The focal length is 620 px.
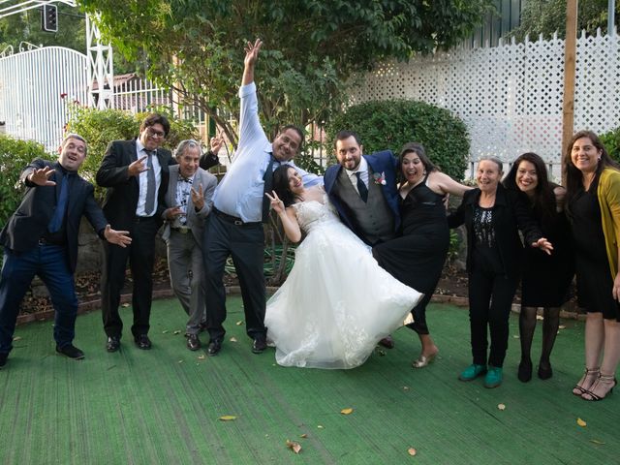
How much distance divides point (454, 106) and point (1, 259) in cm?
604

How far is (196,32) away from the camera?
24.6 feet

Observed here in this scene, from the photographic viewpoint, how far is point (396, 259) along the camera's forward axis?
4430 millimetres

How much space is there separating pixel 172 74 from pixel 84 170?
5.97 feet

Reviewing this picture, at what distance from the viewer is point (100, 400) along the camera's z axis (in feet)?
13.1

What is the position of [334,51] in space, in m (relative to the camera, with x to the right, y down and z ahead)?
(0.33, -2.44, 8.38)

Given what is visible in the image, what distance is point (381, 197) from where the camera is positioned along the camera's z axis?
14.9 ft

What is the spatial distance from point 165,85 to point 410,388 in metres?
5.78

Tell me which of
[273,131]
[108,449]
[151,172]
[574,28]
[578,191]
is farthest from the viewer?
[273,131]

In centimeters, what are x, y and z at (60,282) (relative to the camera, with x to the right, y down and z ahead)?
(-185, 37, 460)

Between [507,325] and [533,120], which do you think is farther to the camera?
[533,120]

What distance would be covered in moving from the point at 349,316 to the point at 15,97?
504 inches

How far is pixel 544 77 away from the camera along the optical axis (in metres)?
8.14

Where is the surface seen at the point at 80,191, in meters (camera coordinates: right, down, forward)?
(-1.71, -0.31, 4.61)

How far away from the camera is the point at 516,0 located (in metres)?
10.9

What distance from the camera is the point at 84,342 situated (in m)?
5.16

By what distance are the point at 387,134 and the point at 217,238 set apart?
3710 millimetres

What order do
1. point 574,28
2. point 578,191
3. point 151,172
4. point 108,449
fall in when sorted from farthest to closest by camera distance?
point 574,28 > point 151,172 > point 578,191 > point 108,449

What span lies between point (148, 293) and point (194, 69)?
3983 mm

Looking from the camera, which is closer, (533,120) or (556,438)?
(556,438)

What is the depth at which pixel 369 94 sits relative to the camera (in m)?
9.20

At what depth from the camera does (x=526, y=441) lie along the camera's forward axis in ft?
11.3

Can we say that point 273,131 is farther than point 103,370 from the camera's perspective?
Yes
